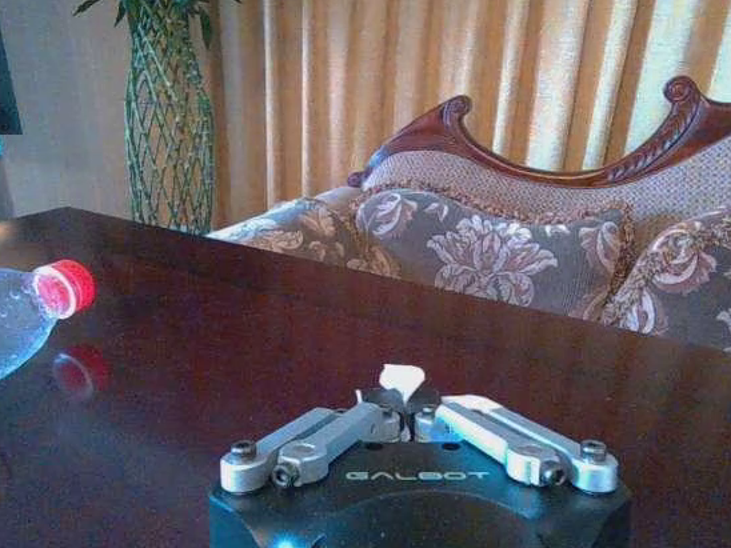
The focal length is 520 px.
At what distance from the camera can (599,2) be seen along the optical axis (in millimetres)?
1713

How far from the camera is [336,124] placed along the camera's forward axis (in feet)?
7.547

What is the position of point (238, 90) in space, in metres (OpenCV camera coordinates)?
(-0.587, -0.852, 2.422)

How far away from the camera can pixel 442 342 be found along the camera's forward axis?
32.9cm

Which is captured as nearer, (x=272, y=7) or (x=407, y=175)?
(x=407, y=175)

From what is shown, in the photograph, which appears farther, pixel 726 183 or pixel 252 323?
pixel 726 183

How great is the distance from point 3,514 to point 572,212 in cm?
129.1

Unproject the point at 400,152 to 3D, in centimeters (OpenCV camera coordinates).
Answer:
(10.9, -37.2, 159.9)

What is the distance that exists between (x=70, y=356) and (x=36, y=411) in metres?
0.053

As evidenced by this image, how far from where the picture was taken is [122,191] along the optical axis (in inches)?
104.69

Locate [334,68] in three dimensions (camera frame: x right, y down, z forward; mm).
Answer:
(-132, -875, 2223)

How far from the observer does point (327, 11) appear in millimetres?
2154

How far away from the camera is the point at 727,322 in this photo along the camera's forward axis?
1.040m

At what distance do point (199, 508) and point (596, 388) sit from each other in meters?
0.209

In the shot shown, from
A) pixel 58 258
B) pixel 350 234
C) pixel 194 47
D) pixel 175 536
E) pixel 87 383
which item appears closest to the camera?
pixel 175 536

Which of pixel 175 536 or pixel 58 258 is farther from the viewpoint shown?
pixel 58 258

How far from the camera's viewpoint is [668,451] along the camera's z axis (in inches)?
9.23

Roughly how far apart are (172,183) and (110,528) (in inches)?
81.21

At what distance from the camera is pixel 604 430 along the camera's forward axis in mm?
249

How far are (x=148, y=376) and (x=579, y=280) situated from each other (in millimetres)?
1132

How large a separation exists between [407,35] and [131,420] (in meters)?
2.055

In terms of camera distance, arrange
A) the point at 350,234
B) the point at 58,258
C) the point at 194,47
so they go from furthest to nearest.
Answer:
the point at 194,47 → the point at 350,234 → the point at 58,258

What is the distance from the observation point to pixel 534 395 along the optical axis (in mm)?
275
